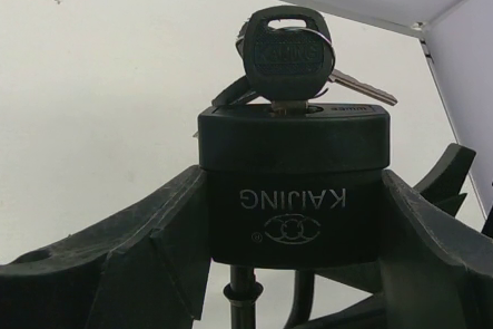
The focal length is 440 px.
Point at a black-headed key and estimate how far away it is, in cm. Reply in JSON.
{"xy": [285, 55], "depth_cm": 13.1}
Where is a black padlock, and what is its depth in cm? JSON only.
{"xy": [295, 177], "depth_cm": 12.3}
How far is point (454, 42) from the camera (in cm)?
80.4
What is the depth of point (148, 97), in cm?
40.8
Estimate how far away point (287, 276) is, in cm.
41.8
